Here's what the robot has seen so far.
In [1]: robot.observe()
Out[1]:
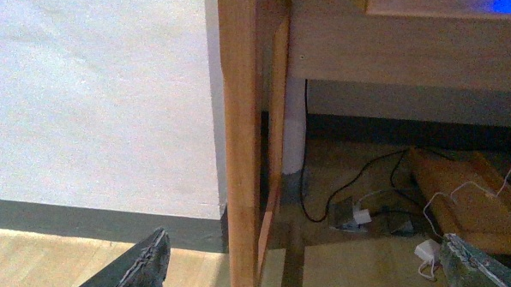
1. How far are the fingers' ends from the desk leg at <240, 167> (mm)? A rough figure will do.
308
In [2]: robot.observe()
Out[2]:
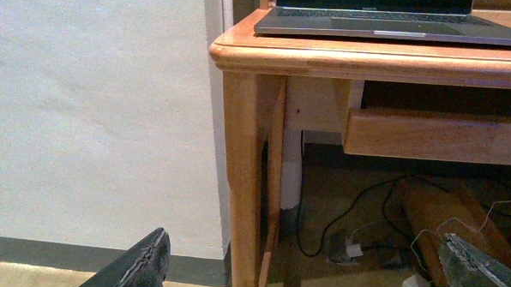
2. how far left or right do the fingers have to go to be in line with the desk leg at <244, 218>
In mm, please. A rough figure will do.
48 left
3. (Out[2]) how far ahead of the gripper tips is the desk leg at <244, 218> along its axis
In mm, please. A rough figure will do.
281
